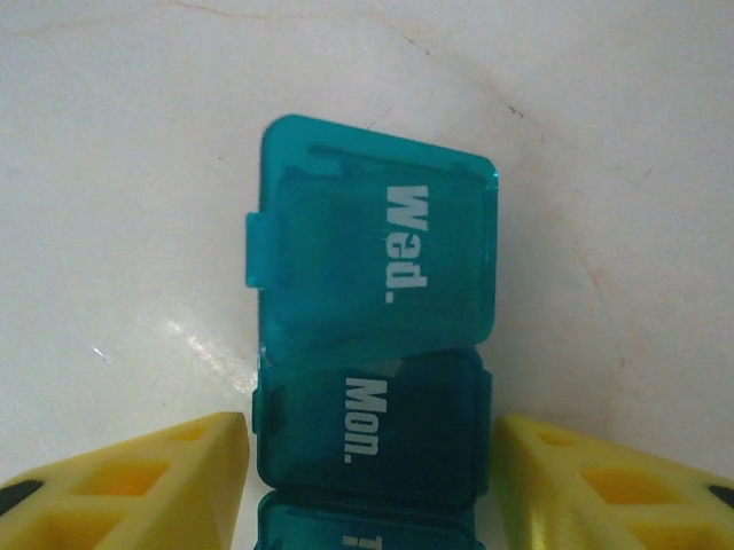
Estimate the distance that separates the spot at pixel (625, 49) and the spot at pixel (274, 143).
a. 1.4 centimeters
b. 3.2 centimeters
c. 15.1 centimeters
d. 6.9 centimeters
d.
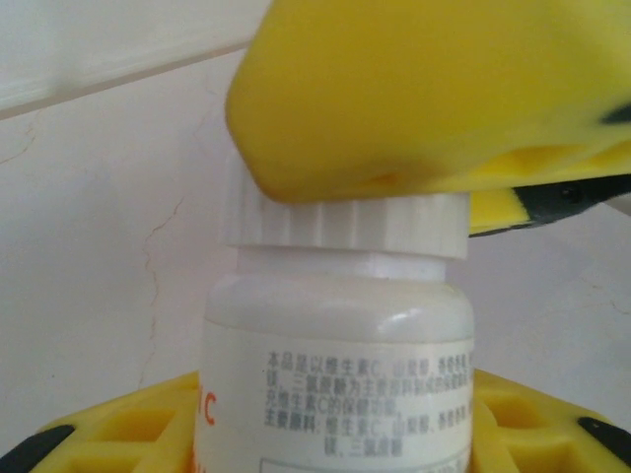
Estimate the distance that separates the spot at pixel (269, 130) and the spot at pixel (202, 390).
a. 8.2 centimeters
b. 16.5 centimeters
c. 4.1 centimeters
c.
